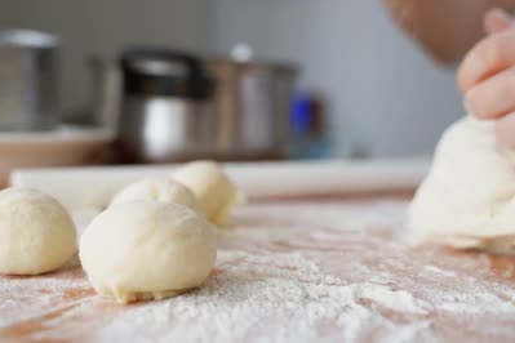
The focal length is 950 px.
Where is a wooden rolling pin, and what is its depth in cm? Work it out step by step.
Position in the image: (239, 173)
Edges: (10, 181), (425, 173)
Size in the image = √((425 − 10)² + (181 − 173)²) = 415 px
Real size ≈ 34.8 cm
Depth = focal length × real size / size in the image = 950 × 34.8 / 415 = 79.7 cm
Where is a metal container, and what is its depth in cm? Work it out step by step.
Position in the image: (203, 107)
Edges: (121, 105), (289, 110)
Size in the image = √((289 − 121)² + (110 − 105)²) = 168 px
Real size ≈ 16.2 cm
Depth = focal length × real size / size in the image = 950 × 16.2 / 168 = 91.6 cm
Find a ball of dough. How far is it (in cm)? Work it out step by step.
Position in the image: (147, 250)
Edges: (79, 255), (216, 245)
Size in the image = √((216 − 79)² + (255 − 245)²) = 137 px
Real size ≈ 7.5 cm
Depth = focal length × real size / size in the image = 950 × 7.5 / 137 = 52.0 cm
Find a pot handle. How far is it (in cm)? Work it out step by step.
Position in the image: (176, 71)
Edges: (119, 59), (212, 80)
Size in the image = √((212 − 119)² + (80 − 59)²) = 95 px
Real size ≈ 9.0 cm
Depth = focal length × real size / size in the image = 950 × 9.0 / 95 = 90.0 cm
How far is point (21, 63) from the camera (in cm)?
79.9
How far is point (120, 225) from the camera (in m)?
0.52
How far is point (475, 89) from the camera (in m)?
0.61
